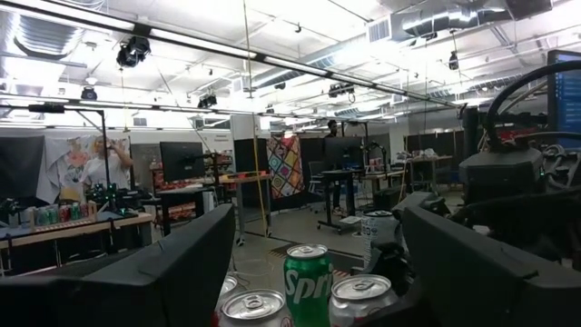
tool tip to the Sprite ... 0.275 m
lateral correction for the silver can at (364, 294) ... Right
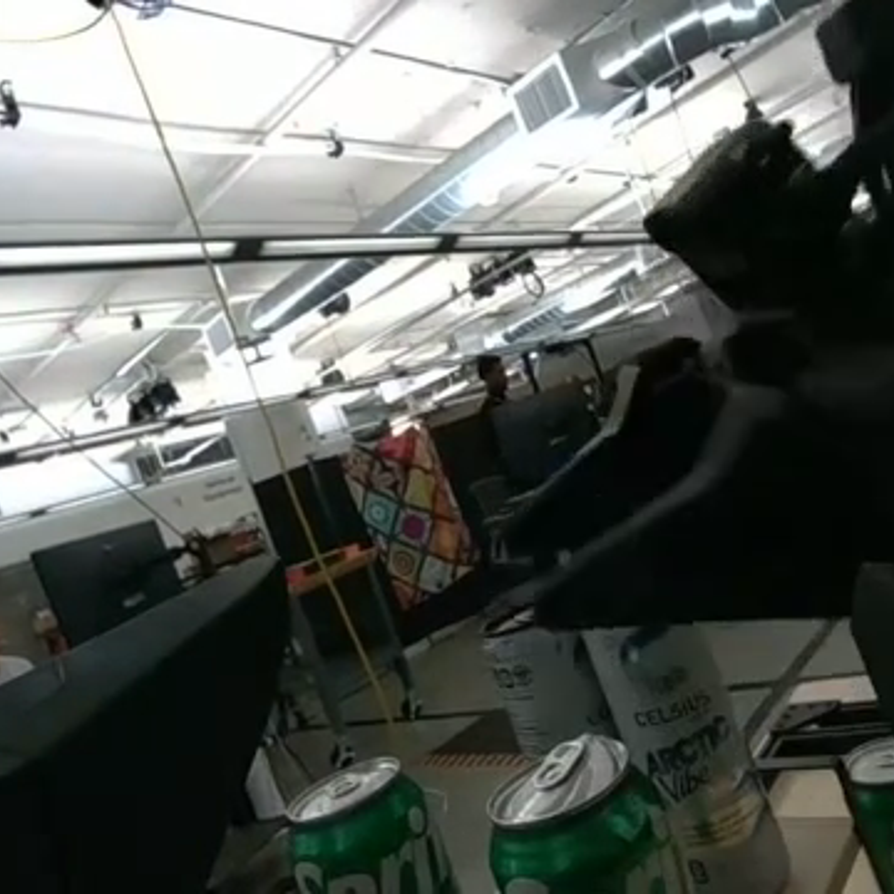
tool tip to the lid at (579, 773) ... 0.204 m
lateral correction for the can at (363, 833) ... Left
